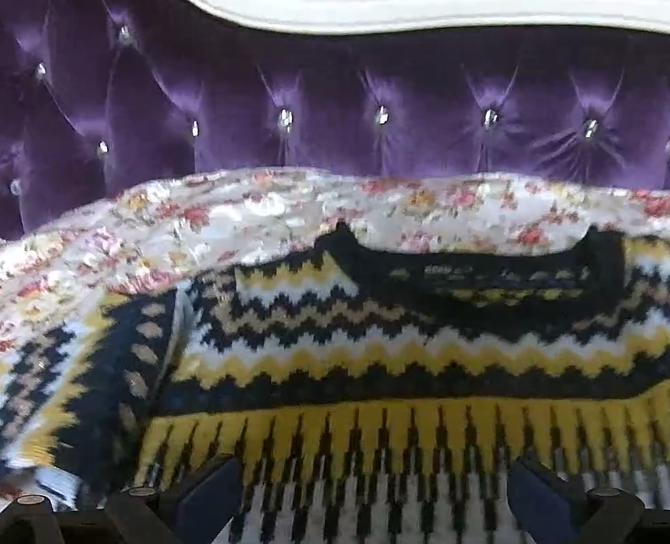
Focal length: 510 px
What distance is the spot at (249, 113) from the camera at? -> ~0.478 metres
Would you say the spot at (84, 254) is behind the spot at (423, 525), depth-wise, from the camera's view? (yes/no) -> yes
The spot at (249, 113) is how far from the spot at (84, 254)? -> ~0.212 metres
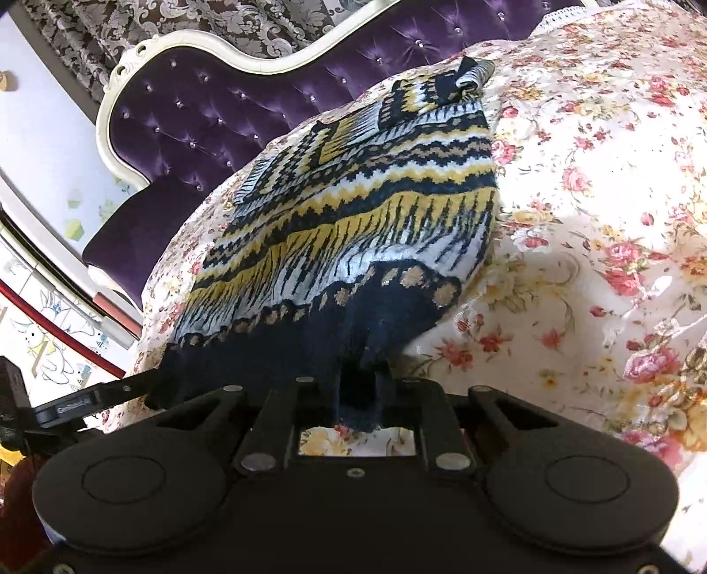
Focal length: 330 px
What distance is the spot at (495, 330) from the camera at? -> ~0.159 metres
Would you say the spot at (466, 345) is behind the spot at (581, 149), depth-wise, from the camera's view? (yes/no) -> no
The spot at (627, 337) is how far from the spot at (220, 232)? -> ~0.505 metres
